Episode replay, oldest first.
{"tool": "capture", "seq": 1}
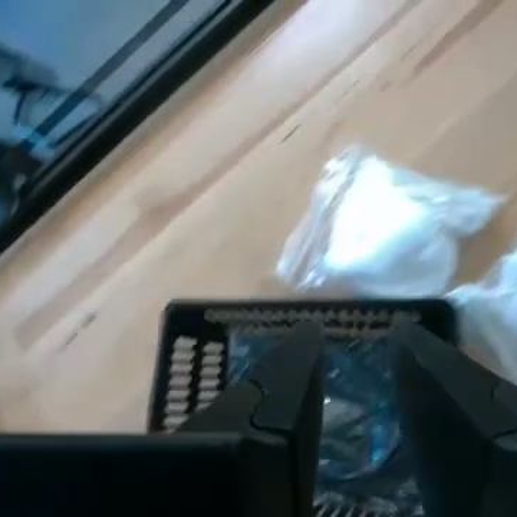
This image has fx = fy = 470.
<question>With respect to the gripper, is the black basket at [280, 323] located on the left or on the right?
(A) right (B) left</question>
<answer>B</answer>
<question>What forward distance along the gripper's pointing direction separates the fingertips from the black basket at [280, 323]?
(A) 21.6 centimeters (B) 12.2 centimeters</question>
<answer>B</answer>
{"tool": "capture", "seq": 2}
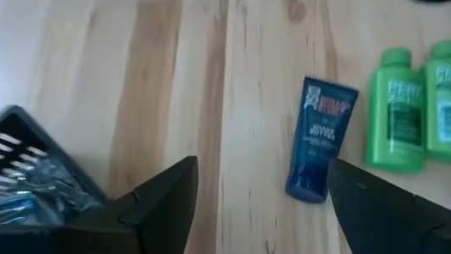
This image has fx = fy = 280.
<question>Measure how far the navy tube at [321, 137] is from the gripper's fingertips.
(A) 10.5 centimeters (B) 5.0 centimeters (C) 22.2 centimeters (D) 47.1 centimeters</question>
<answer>A</answer>
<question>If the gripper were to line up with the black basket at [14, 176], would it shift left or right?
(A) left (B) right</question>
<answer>A</answer>
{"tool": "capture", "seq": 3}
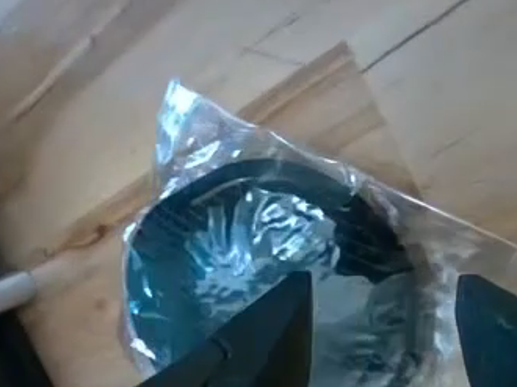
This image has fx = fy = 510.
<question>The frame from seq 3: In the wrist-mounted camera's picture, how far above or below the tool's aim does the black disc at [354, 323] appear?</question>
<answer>Down: 1.2 centimeters</answer>
